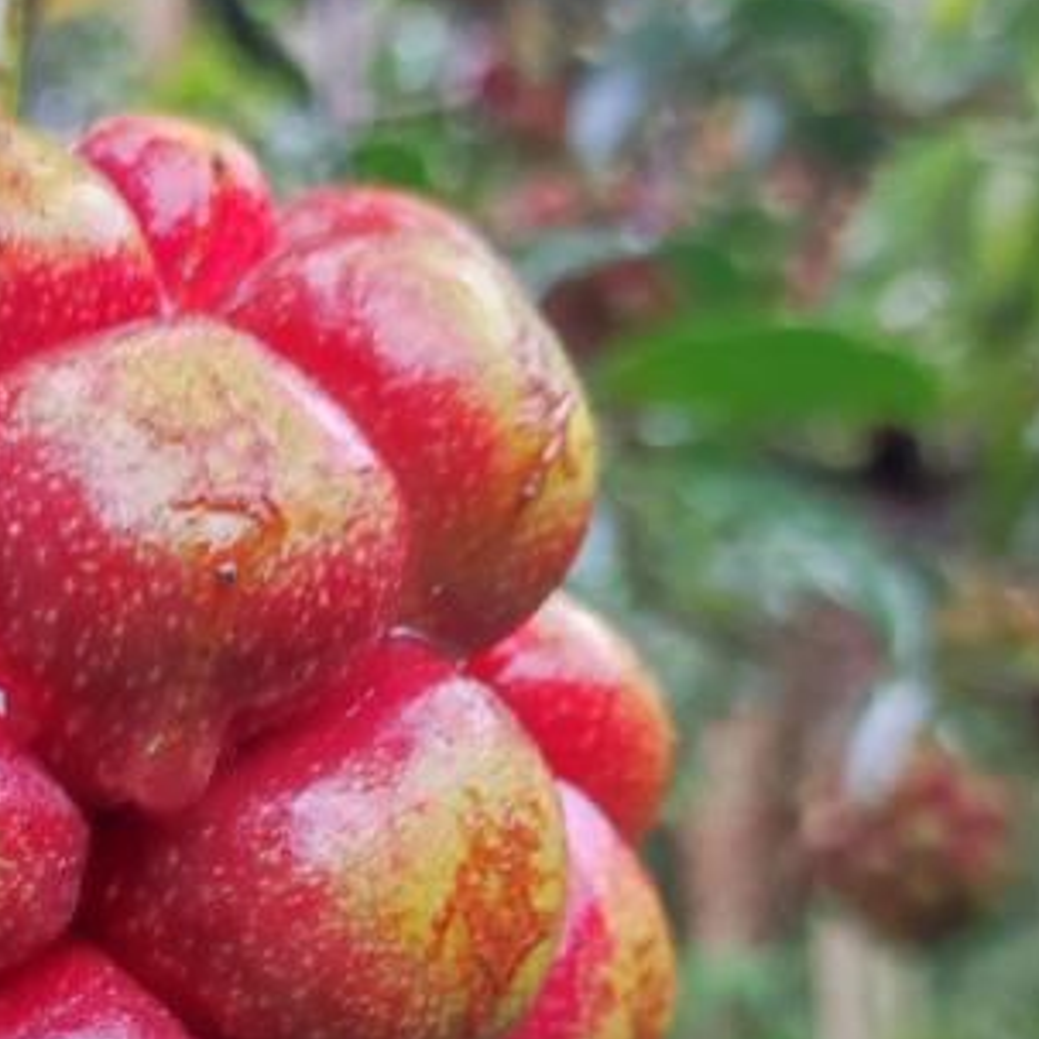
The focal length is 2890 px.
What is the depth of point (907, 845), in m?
0.352
